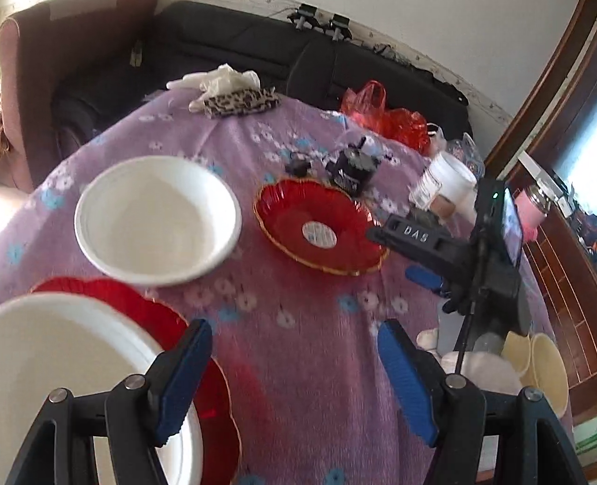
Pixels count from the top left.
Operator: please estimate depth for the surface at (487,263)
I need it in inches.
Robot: The camera sees the surface at (487,263) at a depth of 6.8 inches.
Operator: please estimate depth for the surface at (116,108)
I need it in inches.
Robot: The camera sees the surface at (116,108) at a depth of 36.7 inches.
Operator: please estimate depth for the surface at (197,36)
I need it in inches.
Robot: The camera sees the surface at (197,36) at a depth of 43.6 inches.
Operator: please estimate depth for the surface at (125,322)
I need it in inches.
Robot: The camera sees the surface at (125,322) at a depth of 5.4 inches.
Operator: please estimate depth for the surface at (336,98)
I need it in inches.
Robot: The camera sees the surface at (336,98) at a depth of 49.8 inches.
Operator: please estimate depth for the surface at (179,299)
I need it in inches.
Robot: The camera sees the surface at (179,299) at a depth of 9.3 inches.
